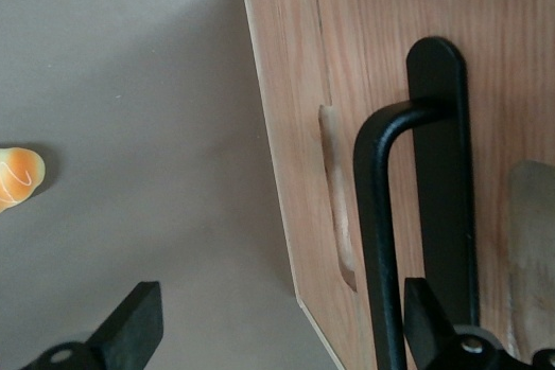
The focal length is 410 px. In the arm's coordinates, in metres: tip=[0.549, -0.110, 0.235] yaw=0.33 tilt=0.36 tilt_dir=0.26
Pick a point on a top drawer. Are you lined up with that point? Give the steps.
Top drawer: pixel (499, 34)
Going straight down, the gripper lands at: (206, 149)
Offset right in the picture ≈ 0.054 m
Offset up in the picture ≈ 0.088 m
Picture right, in the arm's axes = (cos(yaw), sin(yaw)) = (cos(0.33), sin(0.33)) = (0.946, 0.324)
Picture up, in the arm's axes = (-sin(yaw), cos(yaw)) = (-0.324, 0.946)
Move = offset right × picture right + offset up × picture up = 0.054 × (0.946, 0.324) + 0.088 × (-0.324, 0.946) = (0.023, 0.101) m
Goal = tip + move = (0.549, -0.110) + (0.023, 0.101) = (0.572, -0.009) m
Length of the move = √(0.023² + 0.101²) = 0.104 m
Lined up (within 0.02 m)? 0.104 ≥ 0.02, so no
